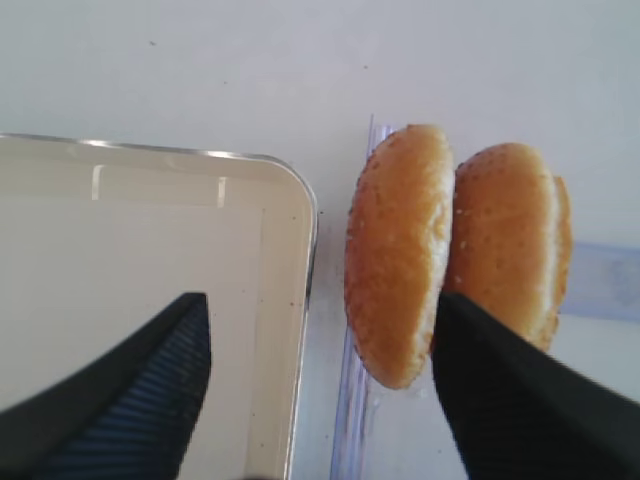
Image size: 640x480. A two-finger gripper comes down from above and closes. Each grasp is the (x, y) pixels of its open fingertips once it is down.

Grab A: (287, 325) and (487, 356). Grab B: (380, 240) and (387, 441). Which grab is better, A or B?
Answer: A

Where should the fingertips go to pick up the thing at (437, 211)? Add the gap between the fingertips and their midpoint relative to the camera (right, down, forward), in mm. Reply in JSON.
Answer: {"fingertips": [[316, 243], [474, 263]], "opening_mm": 53, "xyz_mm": [24, 10, 166]}

